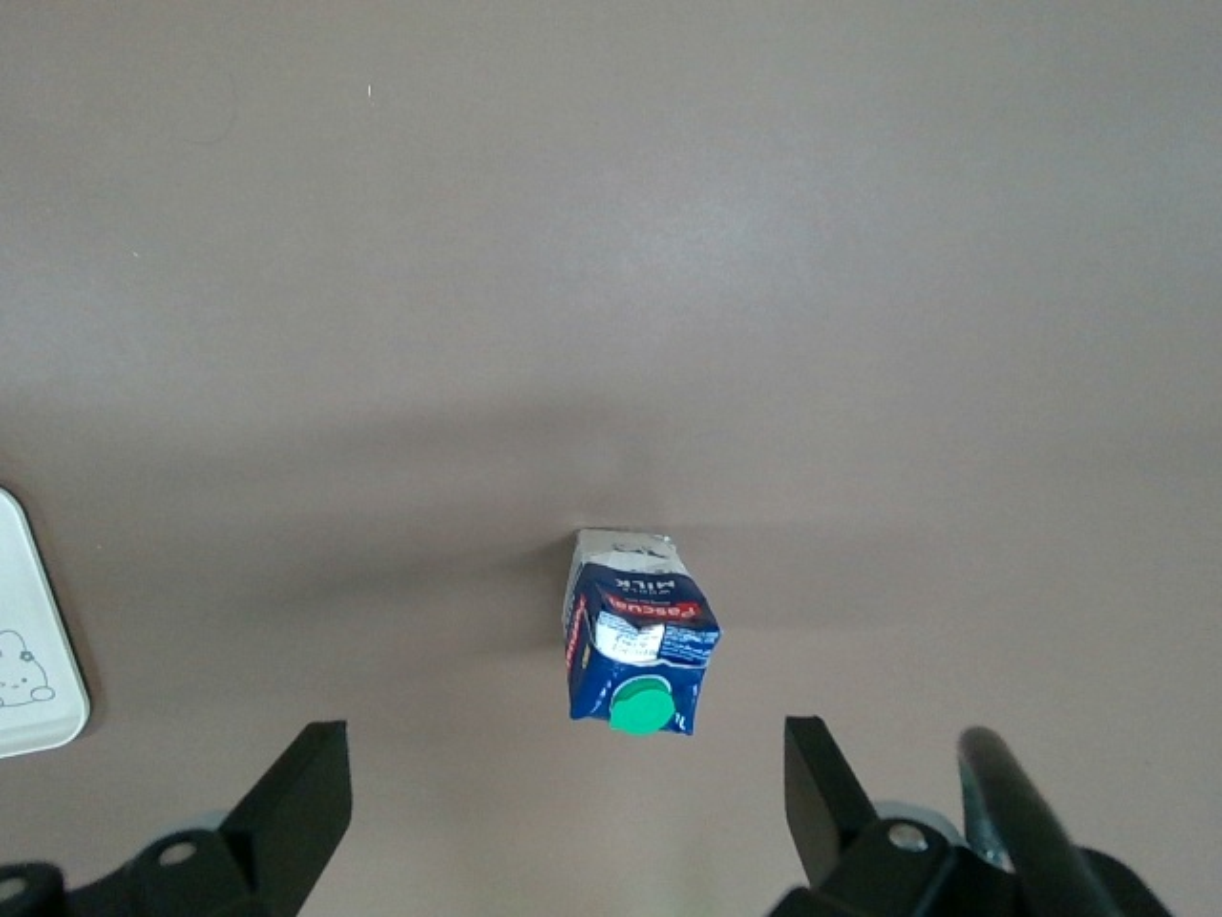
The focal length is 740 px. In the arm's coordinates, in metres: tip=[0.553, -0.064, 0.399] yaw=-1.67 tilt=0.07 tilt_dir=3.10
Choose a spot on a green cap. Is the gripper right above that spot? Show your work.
Green cap: at (642, 705)
Going straight down, the gripper lands at: (593, 444)
Offset right in the picture ≈ 0.026 m
Offset up in the picture ≈ -0.103 m
Picture right, in the arm's axes = (cos(yaw), sin(yaw)) = (cos(-1.67), sin(-1.67)) = (-0.099, -0.995)
Picture up, in the arm's axes = (-sin(yaw), cos(yaw)) = (0.995, -0.099)
Move = offset right · picture right + offset up · picture up = 0.026 · (-0.099, -0.995) + (-0.103) · (0.995, -0.099) = (-0.105, -0.016) m
Target = tip + move = (0.553, -0.064) + (-0.105, -0.016) = (0.448, -0.080) m
Length of the move = √((-0.105)² + (-0.016)²) = 0.106 m
Lined up (within 0.02 m)? 0.106 ≥ 0.02, so no
